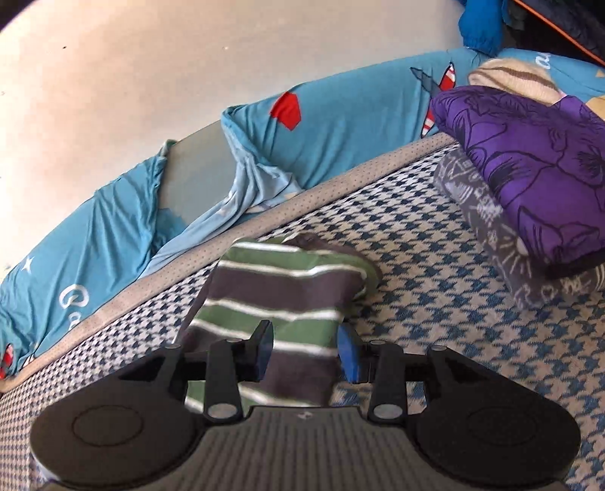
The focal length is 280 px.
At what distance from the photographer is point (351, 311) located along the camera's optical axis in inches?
9.88

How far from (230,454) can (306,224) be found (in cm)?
33.8

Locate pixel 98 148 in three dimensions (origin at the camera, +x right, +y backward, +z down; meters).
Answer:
(-0.358, -0.363, -0.196)

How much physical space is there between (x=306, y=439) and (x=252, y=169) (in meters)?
0.375

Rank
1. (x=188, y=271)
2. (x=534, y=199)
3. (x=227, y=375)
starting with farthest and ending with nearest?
(x=188, y=271) > (x=534, y=199) > (x=227, y=375)

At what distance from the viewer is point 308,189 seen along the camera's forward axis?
0.405 meters

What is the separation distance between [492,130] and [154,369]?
263 mm

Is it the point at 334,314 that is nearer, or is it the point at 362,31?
the point at 334,314

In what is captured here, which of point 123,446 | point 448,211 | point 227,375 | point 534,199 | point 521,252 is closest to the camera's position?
point 123,446

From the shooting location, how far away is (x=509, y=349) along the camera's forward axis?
167 millimetres

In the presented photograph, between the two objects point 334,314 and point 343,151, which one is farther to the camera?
point 343,151

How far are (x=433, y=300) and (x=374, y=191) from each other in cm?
20.3

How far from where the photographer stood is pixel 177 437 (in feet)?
0.145

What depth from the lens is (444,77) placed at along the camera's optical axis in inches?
16.18

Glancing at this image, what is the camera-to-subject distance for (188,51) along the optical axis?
1.102 feet

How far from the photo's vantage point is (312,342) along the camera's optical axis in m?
0.212

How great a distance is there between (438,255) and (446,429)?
0.241 metres

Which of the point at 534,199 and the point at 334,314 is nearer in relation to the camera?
the point at 534,199

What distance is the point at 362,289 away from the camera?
234 mm

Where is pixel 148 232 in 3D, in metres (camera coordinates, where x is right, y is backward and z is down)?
(-0.226, -0.363, -0.042)

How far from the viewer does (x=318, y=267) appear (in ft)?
0.827

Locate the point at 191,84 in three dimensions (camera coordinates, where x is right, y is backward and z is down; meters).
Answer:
(-0.187, -0.369, -0.292)

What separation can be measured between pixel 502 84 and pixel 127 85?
623 millimetres
